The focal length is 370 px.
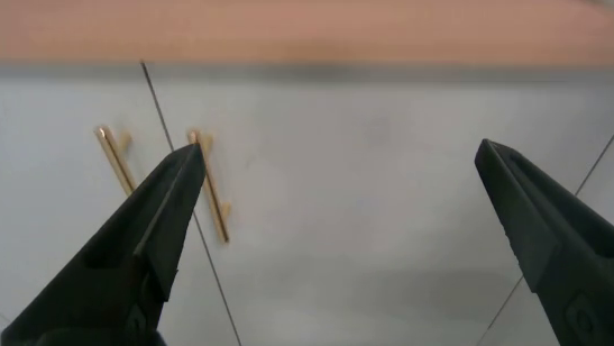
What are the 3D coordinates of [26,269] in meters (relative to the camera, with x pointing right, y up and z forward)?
(-0.353, -0.121, 0.461)

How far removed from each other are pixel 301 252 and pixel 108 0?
0.965 ft

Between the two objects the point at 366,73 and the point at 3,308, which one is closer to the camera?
the point at 366,73

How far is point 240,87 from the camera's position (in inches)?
10.18

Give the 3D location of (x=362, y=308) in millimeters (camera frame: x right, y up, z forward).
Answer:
(78, -190, 510)

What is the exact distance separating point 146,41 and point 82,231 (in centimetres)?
26.6

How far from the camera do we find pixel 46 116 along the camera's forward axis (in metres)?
0.288

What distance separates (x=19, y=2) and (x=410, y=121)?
12.06 inches

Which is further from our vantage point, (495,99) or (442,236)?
(442,236)

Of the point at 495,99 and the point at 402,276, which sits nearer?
the point at 495,99

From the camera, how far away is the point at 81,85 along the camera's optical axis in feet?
0.875

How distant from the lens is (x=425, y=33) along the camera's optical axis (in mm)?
220

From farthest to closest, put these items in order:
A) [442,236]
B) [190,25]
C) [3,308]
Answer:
[3,308], [442,236], [190,25]

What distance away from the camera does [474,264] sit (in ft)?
1.366

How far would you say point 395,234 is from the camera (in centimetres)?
37.9

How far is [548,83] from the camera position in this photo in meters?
0.246

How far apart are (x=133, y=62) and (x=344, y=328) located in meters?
0.482

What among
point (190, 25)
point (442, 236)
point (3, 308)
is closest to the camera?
point (190, 25)

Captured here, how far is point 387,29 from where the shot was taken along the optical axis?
22.1 cm

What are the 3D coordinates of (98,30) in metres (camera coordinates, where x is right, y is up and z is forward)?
(-0.132, 0.090, 0.230)

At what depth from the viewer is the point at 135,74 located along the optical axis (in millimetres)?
257

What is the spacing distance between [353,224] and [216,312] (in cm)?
29.4

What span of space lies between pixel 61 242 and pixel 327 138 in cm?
33.8
